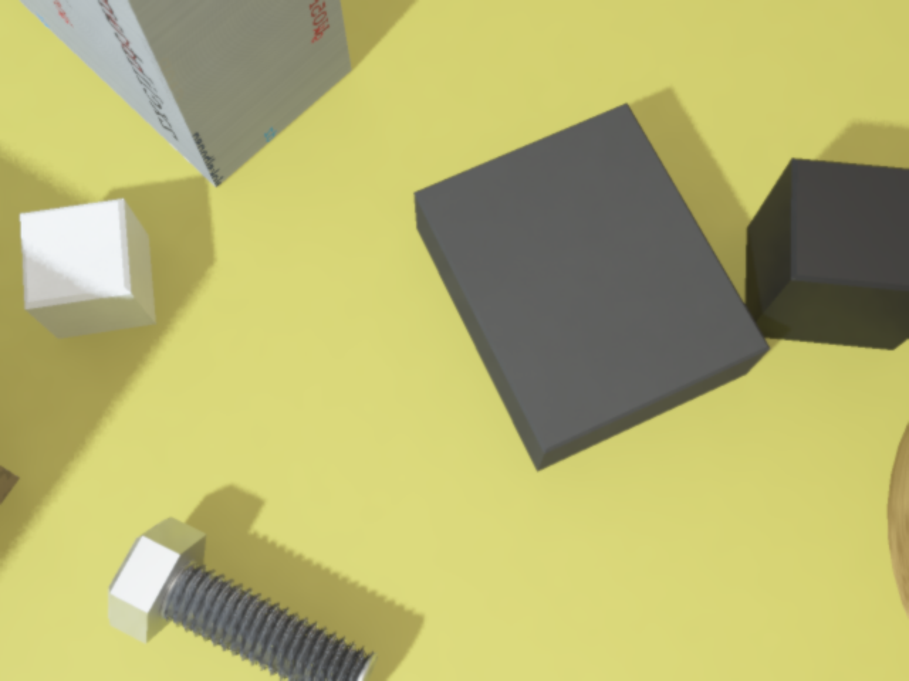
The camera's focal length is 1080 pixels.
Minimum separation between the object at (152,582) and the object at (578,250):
6.1 cm
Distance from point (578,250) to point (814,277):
5.8 cm
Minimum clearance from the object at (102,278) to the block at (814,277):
15.9 cm
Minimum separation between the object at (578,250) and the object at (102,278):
7.4 cm
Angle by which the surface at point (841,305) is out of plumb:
0°
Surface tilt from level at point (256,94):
90°
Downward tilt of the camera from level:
72°
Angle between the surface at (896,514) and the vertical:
4°
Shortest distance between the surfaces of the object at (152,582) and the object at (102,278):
5.5 cm
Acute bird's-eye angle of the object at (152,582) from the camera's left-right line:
26°
